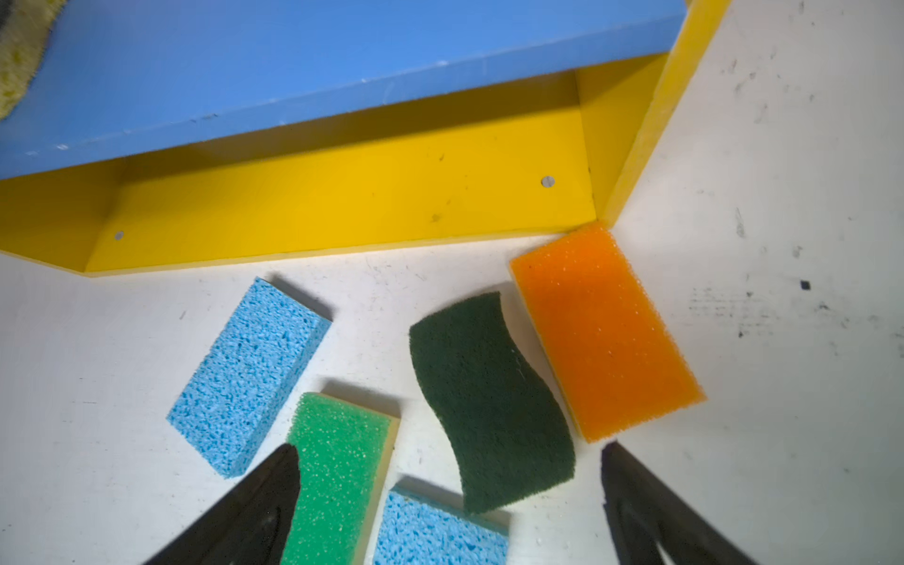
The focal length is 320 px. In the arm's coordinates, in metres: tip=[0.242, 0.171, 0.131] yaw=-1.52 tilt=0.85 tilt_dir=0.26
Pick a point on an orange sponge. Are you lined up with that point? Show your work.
Orange sponge: pixel (607, 327)
Where the gripper would land if lowered vertically: (486, 430)
Gap right in the picture ≈ 0.076 m
Gap up in the picture ≈ 0.053 m
Picture right, in the arm's axes = (cos(yaw), sin(yaw)) = (cos(-1.52), sin(-1.52)) = (0.051, -0.999)
Picture up, in the arm's axes = (-sin(yaw), cos(yaw)) = (0.999, 0.051)
Move = gap right * picture right + gap up * picture up = 0.076 * (0.051, -0.999) + 0.053 * (0.999, 0.051) = (0.057, -0.073) m
Target = tip + move = (0.242, 0.171) + (0.057, -0.073) = (0.299, 0.098) m
Distance to move = sqrt(0.057^2 + (-0.073)^2) = 0.093 m
Lined up (within 0.02 m)? 0.093 >= 0.02, so no
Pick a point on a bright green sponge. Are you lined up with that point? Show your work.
Bright green sponge: pixel (337, 470)
Where the gripper would land if lowered vertically: (486, 430)
Gap right in the picture ≈ -0.095 m
Gap up in the picture ≈ -0.023 m
Picture right, in the arm's axes = (cos(yaw), sin(yaw)) = (cos(-1.52), sin(-1.52)) = (0.051, -0.999)
Picture up, in the arm's axes = (-sin(yaw), cos(yaw)) = (0.999, 0.051)
Move = gap right * picture right + gap up * picture up = -0.095 * (0.051, -0.999) + (-0.023) * (0.999, 0.051) = (-0.028, 0.094) m
Target = tip + move = (0.242, 0.171) + (-0.028, 0.094) = (0.214, 0.265) m
Distance to move = sqrt((-0.028)^2 + 0.094^2) = 0.098 m
Lined up (within 0.02 m)? 0.098 >= 0.02, so no
